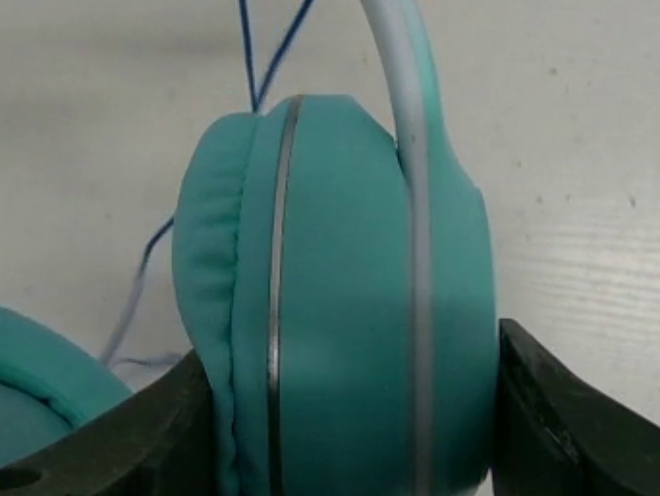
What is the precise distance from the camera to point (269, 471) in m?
0.111

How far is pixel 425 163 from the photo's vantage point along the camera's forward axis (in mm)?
122

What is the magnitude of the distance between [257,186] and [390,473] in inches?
1.89

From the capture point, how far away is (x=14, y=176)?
0.420 metres

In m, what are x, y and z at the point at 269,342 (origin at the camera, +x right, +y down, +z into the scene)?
(-0.008, 0.013, 0.109)

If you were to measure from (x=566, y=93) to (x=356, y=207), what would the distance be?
275 millimetres

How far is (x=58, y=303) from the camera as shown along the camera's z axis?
413mm

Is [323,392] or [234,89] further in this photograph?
[234,89]

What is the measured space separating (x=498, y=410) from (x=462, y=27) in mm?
289

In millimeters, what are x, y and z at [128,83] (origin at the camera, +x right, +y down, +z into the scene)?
(-107, -88, 407)

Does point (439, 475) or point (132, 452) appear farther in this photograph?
point (439, 475)

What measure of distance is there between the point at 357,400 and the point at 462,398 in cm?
1.6

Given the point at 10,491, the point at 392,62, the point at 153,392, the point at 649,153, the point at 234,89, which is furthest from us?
the point at 234,89

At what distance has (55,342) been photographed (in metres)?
0.187

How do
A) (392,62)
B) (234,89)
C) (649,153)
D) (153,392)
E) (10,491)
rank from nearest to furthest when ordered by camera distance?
(10,491)
(153,392)
(392,62)
(649,153)
(234,89)

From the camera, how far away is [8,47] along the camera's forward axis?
423 mm

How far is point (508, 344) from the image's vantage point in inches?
4.85

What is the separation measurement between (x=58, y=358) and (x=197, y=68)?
0.247m

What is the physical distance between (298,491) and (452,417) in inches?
0.99

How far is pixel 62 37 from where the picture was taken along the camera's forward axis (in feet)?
1.366

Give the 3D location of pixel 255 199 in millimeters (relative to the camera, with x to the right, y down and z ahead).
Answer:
(-11, -7, 117)

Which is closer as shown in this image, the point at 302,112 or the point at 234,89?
the point at 302,112

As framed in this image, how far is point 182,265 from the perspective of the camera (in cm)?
11.8
